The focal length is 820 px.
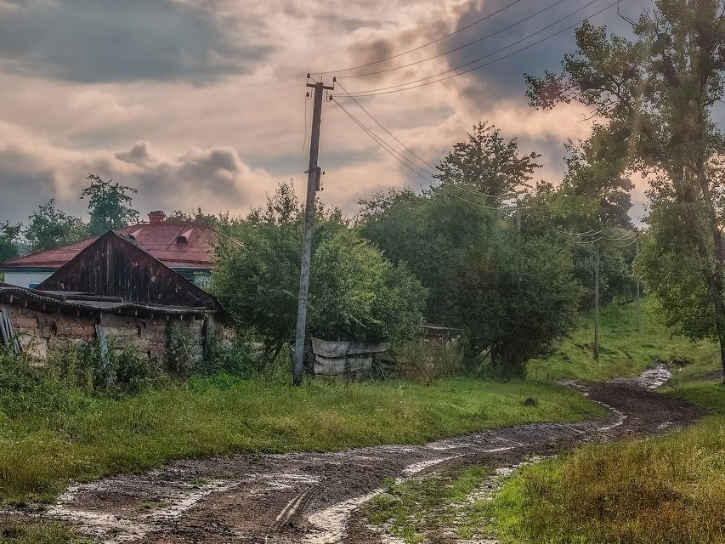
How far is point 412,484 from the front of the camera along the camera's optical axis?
1520 centimetres

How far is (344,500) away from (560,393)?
22.0 meters

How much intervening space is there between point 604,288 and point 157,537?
6284 centimetres

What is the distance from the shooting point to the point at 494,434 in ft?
78.1

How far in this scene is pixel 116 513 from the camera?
37.7 ft

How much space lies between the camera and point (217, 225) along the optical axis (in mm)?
29899

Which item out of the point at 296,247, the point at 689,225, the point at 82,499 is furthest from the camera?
the point at 689,225

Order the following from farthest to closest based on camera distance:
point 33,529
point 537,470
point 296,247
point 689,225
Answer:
point 689,225
point 296,247
point 537,470
point 33,529

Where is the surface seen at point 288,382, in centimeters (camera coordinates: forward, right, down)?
(2556, -224, 338)

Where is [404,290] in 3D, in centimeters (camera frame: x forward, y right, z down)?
(3426, 176, 76)

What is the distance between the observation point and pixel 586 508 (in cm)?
1177

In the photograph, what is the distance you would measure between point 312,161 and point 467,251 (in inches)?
806

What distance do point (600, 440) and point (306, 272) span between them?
9.99 meters

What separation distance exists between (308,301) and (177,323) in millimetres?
4232

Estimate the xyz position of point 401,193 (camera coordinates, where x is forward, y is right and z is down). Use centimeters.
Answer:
(5794, 280, -558)

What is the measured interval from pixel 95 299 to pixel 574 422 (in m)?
16.3

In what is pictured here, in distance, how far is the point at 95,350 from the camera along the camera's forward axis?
71.7 feet

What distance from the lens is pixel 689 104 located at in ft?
122

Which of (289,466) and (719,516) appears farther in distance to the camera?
(289,466)

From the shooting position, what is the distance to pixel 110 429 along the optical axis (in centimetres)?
1657

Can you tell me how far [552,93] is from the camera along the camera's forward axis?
4018 cm

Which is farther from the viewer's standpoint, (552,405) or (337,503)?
(552,405)

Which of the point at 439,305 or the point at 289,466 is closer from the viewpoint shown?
the point at 289,466
